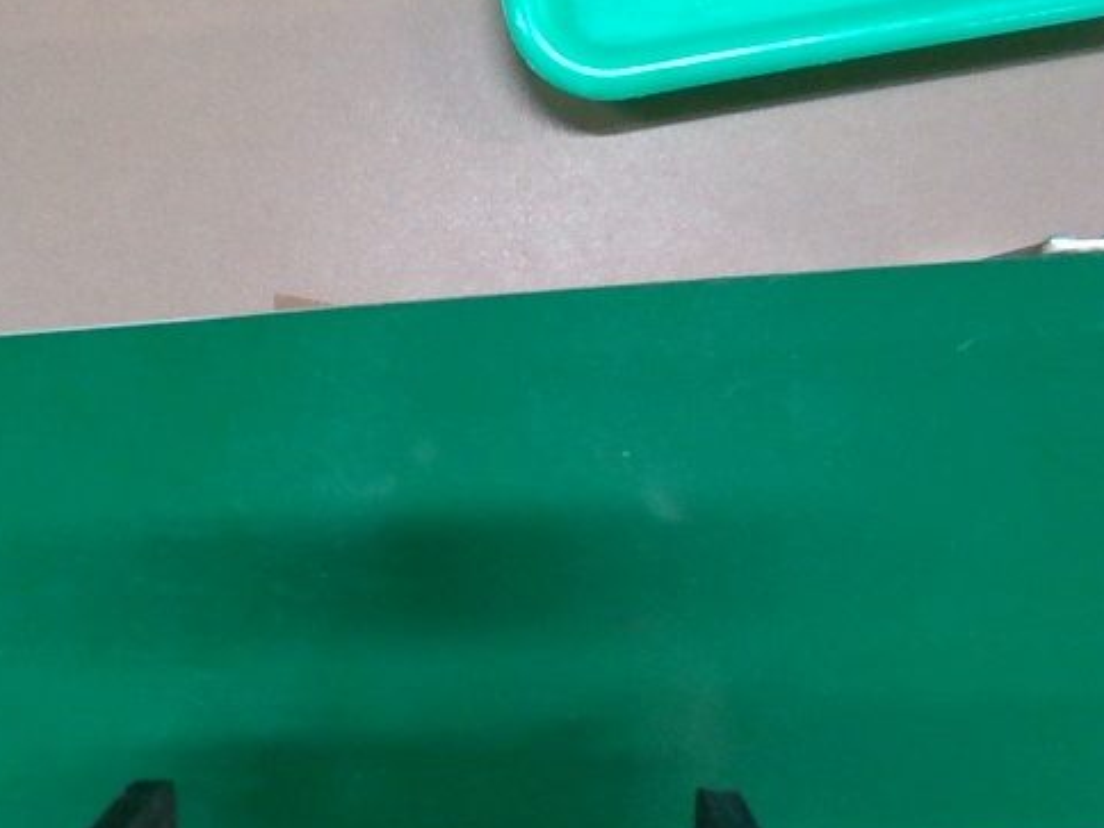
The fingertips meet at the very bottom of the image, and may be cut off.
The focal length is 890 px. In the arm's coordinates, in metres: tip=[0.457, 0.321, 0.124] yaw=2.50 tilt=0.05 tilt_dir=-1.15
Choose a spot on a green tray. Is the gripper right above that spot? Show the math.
Green tray: pixel (838, 7)
Going straight down, the gripper lands at: (465, 706)
Offset right in the picture ≈ 0.110 m
Offset up in the picture ≈ 0.193 m
Picture right, in the arm's axes = (cos(yaw), sin(yaw)) = (cos(2.50), sin(2.50)) = (-0.801, 0.598)
Picture up, in the arm's axes = (-sin(yaw), cos(yaw)) = (-0.598, -0.801)
Move = offset right × picture right + offset up × picture up = 0.110 × (-0.801, 0.598) + 0.193 × (-0.598, -0.801) = (-0.204, -0.089) m
Target = tip + move = (0.457, 0.321) + (-0.204, -0.089) = (0.253, 0.232) m
Distance to move = √((-0.204)² + (-0.089)²) = 0.223 m
Lined up (within 0.02 m)? 0.223 ≥ 0.02, so no
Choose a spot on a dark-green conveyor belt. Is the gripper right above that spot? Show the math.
Dark-green conveyor belt: pixel (496, 601)
Going straight down, the gripper lands at: (465, 706)
Offset right in the picture ≈ 0.007 m
Offset up in the picture ≈ 0.027 m
Picture right, in the arm's axes = (cos(yaw), sin(yaw)) = (cos(2.50), sin(2.50)) = (-0.801, 0.598)
Picture up, in the arm's axes = (-sin(yaw), cos(yaw)) = (-0.598, -0.801)
Move = offset right × picture right + offset up × picture up = 0.007 × (-0.801, 0.598) + 0.027 × (-0.598, -0.801) = (-0.022, -0.017) m
Target = tip + move = (0.457, 0.321) + (-0.022, -0.017) = (0.435, 0.304) m
Distance to move = √((-0.022)² + (-0.017)²) = 0.028 m
Lined up (within 0.02 m)? 0.028 ≥ 0.02, so no
